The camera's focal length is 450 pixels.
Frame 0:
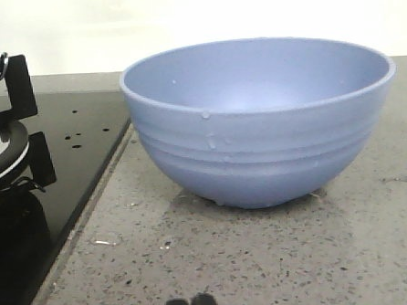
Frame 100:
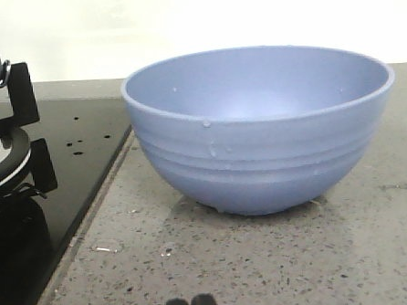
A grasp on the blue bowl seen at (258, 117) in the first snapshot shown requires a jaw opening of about 12 cm.
